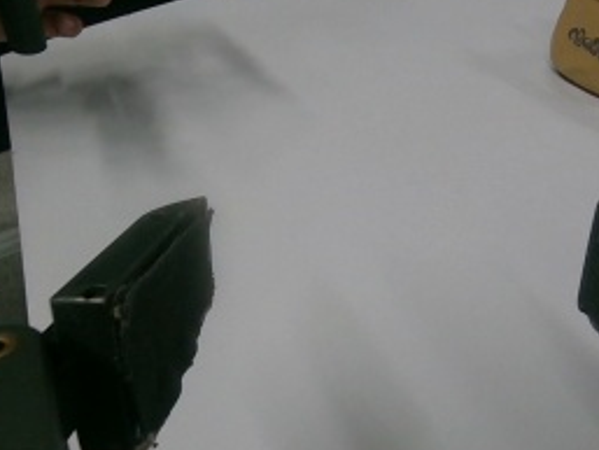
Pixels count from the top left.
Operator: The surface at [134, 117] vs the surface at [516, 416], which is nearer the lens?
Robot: the surface at [516, 416]
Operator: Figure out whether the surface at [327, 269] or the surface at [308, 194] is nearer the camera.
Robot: the surface at [327, 269]
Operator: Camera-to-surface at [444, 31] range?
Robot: approx. 38.8 cm
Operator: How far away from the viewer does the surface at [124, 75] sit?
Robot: approx. 42.9 cm
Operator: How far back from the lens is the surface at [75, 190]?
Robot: approx. 32.0 cm
